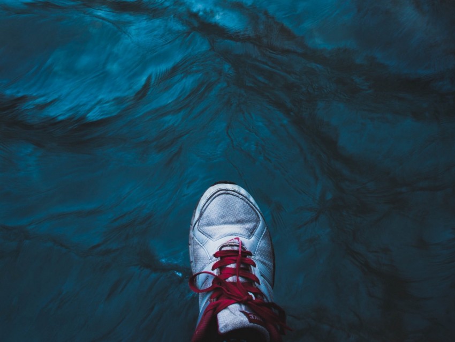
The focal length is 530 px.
The shoe toe cap — how wide is it in reality, in cm?
7.3

Report the depth value at the shoe toe cap. [cm]
64.7

